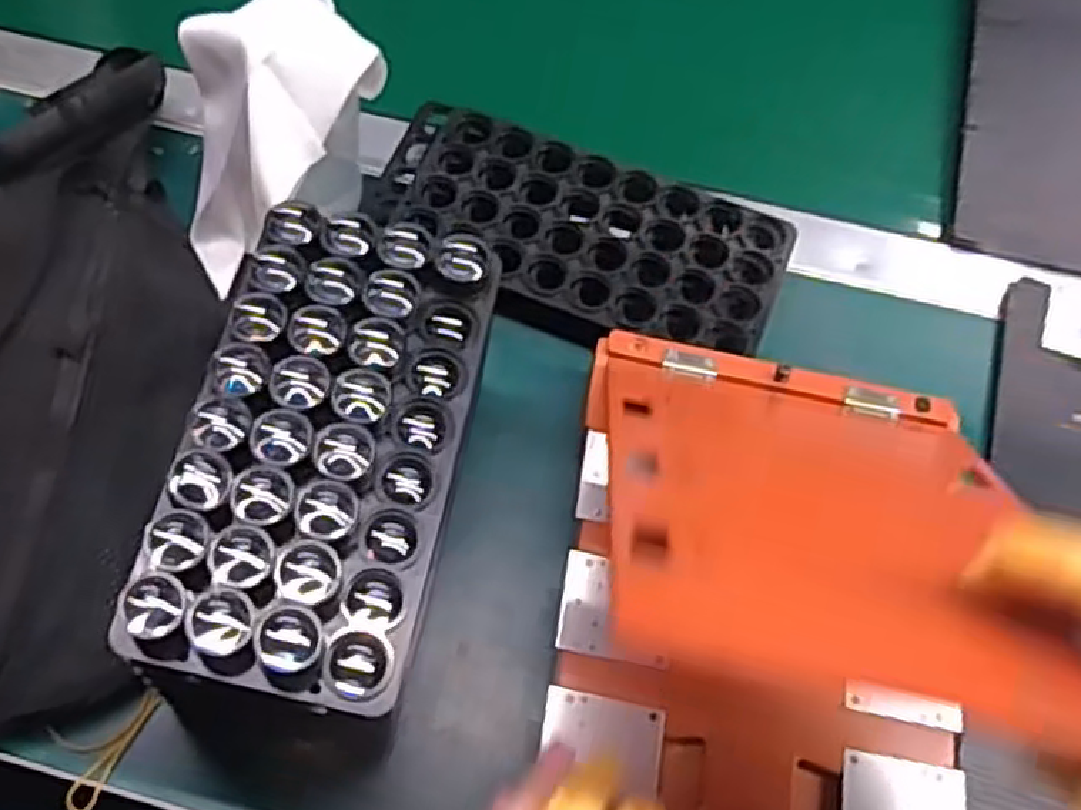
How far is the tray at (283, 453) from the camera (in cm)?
36.7
